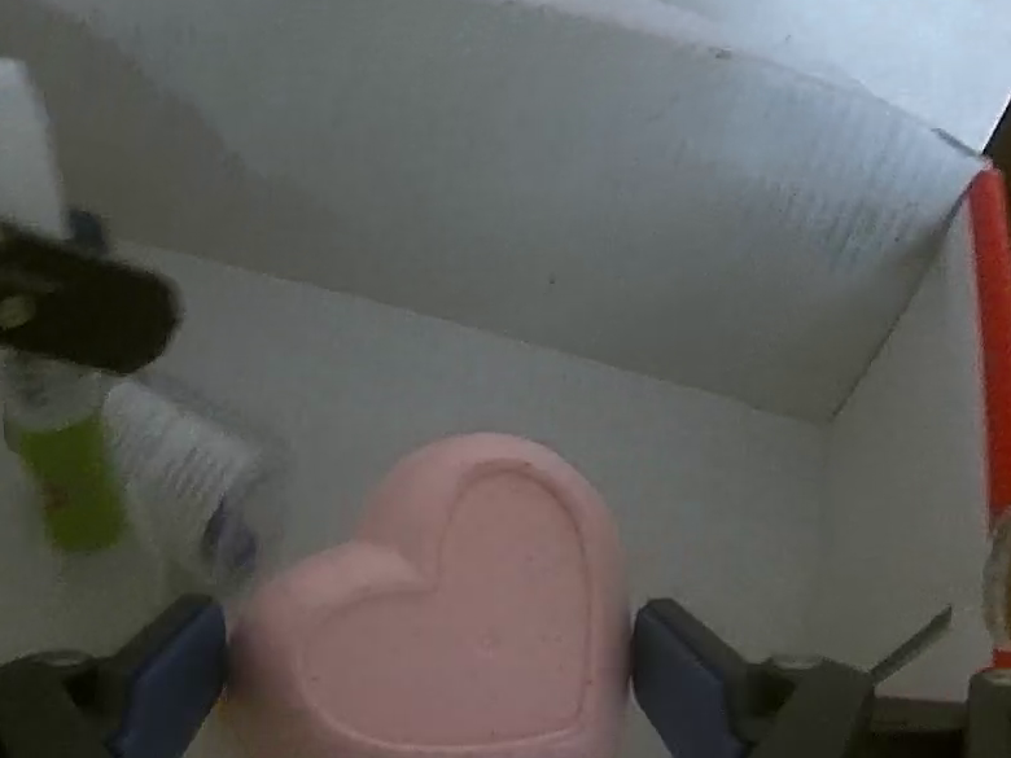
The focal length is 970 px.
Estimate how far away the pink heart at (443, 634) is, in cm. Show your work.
True span ≈ 5.5 cm
Opposite edges: (233, 634), (626, 634)
Apparent span = 626 - 233 = 393 px
Depth = focal length × true span / apparent span = 970 × 5.5 / 393 = 13.6 cm
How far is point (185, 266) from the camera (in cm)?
29.7
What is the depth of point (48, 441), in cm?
16.2
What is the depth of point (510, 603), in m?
0.13
